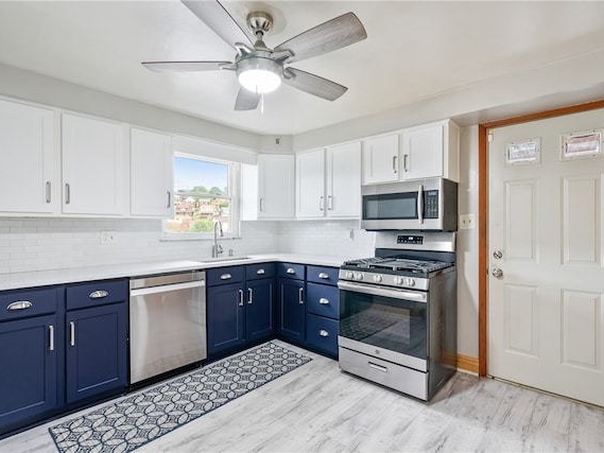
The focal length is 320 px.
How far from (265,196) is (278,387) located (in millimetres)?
2165

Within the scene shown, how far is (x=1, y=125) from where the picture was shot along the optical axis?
2308 millimetres

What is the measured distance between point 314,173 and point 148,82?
1.85 metres

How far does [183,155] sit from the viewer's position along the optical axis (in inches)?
140

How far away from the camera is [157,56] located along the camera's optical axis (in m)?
2.22

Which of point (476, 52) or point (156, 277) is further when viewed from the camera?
point (156, 277)

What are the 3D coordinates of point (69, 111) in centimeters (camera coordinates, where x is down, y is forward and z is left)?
(-89, 260, 180)

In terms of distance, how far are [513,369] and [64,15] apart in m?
3.92

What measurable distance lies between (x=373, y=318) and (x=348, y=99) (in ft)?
6.33

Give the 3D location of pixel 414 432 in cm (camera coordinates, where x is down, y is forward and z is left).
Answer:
(130, 201, -71)

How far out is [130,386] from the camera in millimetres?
2559

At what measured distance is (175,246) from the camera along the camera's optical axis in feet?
11.5

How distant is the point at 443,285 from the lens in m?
2.59

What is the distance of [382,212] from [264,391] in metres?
1.84

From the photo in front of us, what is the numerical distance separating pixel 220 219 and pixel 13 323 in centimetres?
218

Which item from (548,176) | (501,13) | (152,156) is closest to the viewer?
(501,13)

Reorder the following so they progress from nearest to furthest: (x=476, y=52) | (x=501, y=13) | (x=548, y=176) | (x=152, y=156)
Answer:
(x=501, y=13), (x=476, y=52), (x=548, y=176), (x=152, y=156)

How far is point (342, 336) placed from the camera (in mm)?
2842

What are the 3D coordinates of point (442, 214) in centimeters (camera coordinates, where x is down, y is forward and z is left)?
(-10, 261, -115)

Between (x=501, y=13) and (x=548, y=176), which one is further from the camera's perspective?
(x=548, y=176)

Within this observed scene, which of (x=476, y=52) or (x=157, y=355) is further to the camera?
(x=157, y=355)

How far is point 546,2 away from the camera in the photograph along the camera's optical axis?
1.60 meters

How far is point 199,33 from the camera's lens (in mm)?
1924
